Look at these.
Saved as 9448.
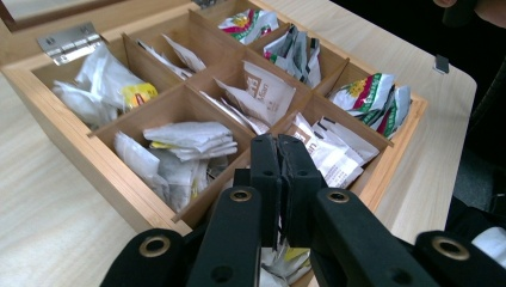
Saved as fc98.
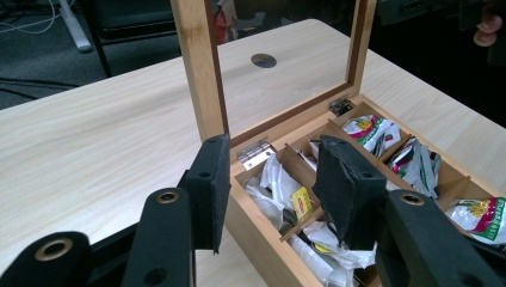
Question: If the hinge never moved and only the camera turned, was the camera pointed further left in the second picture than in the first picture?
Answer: Yes

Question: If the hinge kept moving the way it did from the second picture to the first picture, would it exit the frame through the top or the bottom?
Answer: The top

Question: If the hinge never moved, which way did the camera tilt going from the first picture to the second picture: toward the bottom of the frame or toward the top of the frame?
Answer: Toward the top of the frame

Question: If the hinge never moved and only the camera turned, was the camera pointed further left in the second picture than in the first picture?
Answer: Yes

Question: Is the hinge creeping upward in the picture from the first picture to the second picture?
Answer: No

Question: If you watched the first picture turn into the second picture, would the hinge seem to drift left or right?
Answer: Right

